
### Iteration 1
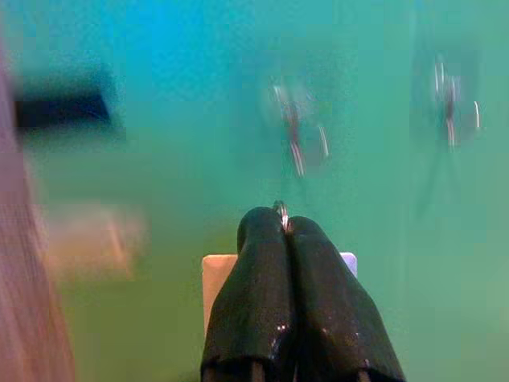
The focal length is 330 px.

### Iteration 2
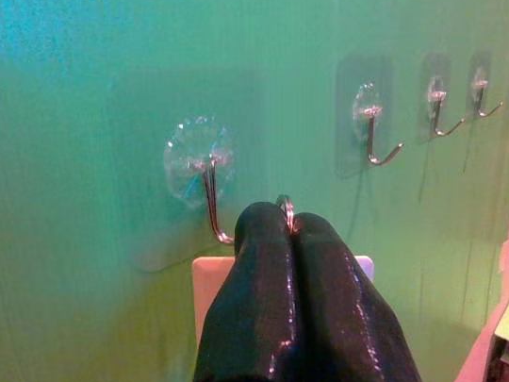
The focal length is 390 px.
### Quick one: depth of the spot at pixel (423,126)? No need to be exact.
About 24 cm

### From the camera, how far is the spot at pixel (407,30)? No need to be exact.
About 20 cm

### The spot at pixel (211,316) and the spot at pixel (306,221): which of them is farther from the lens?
The spot at pixel (306,221)

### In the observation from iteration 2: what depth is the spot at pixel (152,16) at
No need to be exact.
About 10 cm

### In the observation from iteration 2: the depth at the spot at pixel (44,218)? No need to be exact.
About 9 cm

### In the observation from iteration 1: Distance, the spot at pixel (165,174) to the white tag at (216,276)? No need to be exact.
About 6 cm

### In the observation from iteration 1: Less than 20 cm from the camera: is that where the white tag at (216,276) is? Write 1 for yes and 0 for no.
1

